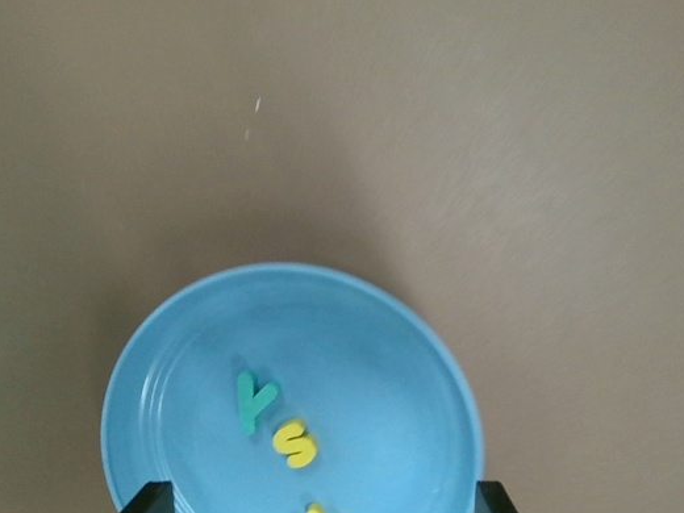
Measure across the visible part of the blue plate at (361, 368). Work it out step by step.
Real size ≈ 19.8 cm
Edges: (101, 436), (480, 436)
Size in the image = 480 - 101 = 379 px
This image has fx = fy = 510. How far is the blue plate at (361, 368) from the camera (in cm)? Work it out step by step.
Depth = focal length · real size / size in the image = 510 · 19.8 / 379 = 26.6 cm
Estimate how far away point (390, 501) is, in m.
0.28
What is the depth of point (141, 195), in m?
0.28
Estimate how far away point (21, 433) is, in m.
0.30
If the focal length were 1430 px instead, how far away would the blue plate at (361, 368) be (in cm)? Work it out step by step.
Depth = focal length · real size / size in the image = 1430 · 19.8 / 379 = 74.7 cm
